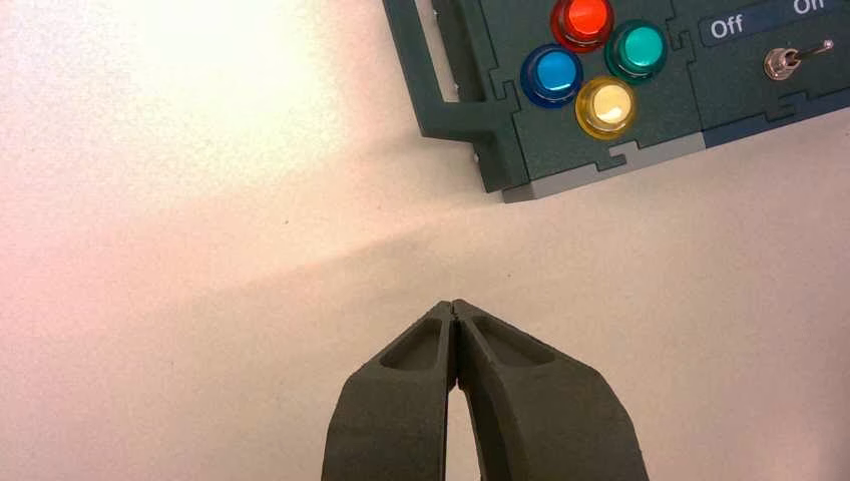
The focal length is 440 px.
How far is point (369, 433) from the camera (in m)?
0.07
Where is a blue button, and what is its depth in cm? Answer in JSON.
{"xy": [553, 74], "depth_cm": 21.7}
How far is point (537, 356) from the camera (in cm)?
9.3
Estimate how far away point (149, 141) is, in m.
0.30
